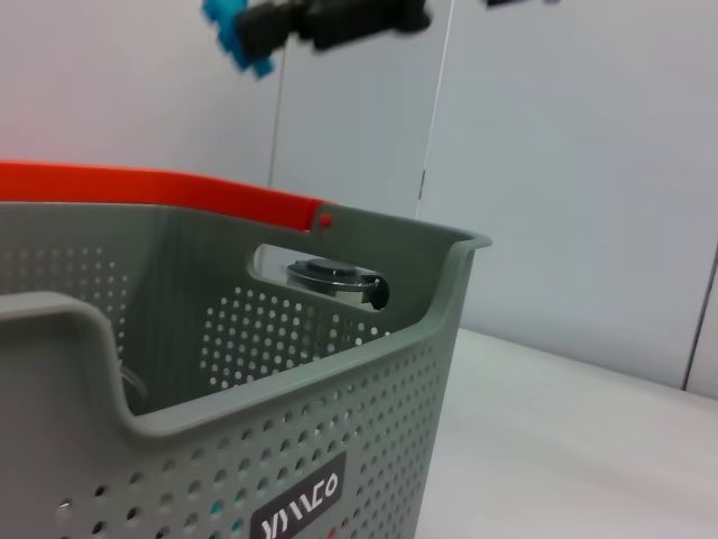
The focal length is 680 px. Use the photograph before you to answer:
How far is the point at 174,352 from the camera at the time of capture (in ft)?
1.616

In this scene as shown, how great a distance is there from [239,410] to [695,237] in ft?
2.401

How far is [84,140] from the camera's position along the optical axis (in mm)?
466

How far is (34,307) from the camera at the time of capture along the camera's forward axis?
0.135 meters

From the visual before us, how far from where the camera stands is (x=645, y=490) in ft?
1.737

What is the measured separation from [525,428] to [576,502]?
125 mm

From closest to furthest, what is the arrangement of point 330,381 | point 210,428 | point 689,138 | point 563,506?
1. point 210,428
2. point 330,381
3. point 563,506
4. point 689,138

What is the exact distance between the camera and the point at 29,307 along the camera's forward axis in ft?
0.440

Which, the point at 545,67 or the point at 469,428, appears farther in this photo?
the point at 545,67

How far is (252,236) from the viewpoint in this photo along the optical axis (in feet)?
1.547

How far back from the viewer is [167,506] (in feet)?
0.627

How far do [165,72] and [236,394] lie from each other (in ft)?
1.245

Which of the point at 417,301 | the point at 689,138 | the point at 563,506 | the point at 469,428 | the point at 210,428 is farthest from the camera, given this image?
the point at 689,138

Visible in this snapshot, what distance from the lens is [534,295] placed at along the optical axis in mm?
892

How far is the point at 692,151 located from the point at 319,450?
688mm

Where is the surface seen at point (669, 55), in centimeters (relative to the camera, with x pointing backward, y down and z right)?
(-77.7, -24.6, 35.7)

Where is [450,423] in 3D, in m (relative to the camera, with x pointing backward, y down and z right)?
(-0.602, 0.132, 0.087)

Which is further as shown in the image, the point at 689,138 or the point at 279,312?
the point at 689,138

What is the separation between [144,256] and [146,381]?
0.090 metres

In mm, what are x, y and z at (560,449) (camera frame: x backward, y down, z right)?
(-582, 149, 176)

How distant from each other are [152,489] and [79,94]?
348mm

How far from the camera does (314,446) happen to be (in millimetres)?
247

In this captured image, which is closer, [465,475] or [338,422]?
[338,422]
